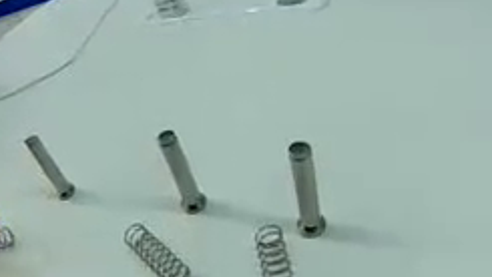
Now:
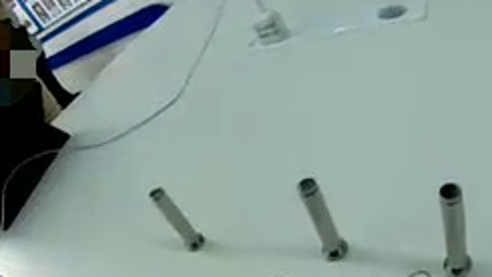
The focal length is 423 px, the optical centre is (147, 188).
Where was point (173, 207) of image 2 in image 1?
[46, 155]
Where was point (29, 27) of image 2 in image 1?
out of view
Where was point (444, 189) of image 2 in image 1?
[294, 146]
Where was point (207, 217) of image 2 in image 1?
[80, 169]
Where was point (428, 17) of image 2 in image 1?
[328, 7]
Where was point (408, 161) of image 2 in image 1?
[276, 130]
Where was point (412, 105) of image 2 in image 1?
[290, 81]
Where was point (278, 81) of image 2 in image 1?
[167, 51]
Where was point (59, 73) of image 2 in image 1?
out of view
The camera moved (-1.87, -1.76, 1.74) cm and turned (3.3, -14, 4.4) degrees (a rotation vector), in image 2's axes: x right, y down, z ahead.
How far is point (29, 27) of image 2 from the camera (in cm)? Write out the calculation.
In image 1: out of view, so can't triangulate
Estimated depth ≈ 370.4 cm
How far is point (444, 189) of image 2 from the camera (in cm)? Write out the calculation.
In image 1: (294, 146)
Lens distortion: too large to triangulate
Estimated depth ≈ 15.5 cm
